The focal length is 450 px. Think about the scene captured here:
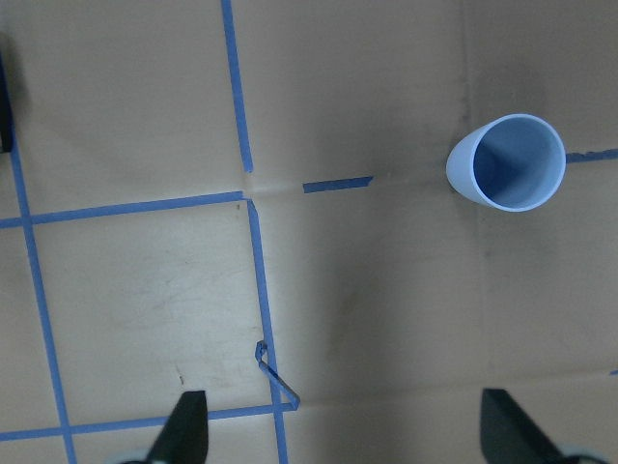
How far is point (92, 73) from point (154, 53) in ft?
0.218

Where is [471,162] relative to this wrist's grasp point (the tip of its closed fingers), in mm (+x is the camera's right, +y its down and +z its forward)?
(117, -114, 204)

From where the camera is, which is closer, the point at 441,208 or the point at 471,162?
the point at 471,162

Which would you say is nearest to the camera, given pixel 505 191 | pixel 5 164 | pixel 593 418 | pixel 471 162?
pixel 471 162

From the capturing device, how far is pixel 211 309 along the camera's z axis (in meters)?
0.483

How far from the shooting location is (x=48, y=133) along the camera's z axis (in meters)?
0.459

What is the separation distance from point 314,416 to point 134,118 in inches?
14.69

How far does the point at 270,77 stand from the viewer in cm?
45.4

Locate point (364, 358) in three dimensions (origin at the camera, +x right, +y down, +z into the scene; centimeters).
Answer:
(5.6, 13.9, 49.1)

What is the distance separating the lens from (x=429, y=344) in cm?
48.9

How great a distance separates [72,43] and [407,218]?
0.385 metres

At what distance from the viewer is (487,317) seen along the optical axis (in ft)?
1.594

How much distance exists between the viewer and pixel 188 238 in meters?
0.474

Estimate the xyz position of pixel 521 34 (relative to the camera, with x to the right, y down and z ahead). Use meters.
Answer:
(0.211, -0.199, 0.450)

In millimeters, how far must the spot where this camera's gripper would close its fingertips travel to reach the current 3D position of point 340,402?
362

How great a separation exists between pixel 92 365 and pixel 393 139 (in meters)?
0.407

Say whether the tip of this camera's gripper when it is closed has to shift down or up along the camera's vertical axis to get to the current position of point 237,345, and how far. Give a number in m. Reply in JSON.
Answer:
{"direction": "down", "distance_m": 0.066}

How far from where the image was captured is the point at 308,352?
490 mm

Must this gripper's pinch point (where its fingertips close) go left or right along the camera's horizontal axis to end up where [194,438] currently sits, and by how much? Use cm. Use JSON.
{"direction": "left", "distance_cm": 4.6}

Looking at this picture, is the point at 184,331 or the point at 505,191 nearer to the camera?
the point at 505,191

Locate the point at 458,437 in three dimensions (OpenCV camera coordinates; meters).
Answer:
(0.163, 0.232, 0.503)

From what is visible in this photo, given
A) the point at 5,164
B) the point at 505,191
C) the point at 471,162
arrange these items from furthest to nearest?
the point at 5,164 → the point at 505,191 → the point at 471,162

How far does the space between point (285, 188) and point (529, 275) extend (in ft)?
0.911

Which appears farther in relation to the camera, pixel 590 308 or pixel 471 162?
pixel 590 308

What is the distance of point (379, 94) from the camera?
0.456 meters

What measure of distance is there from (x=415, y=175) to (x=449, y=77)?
4.08 inches

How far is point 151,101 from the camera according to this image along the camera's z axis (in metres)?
0.456
